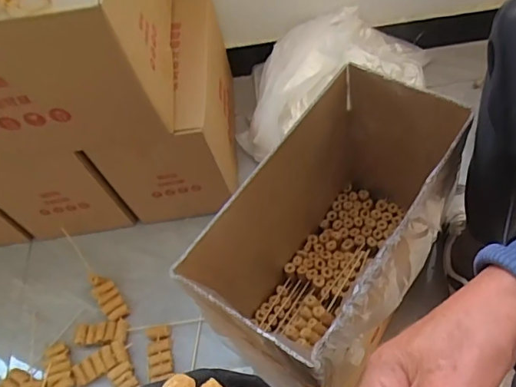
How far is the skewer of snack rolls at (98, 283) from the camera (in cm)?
88.7
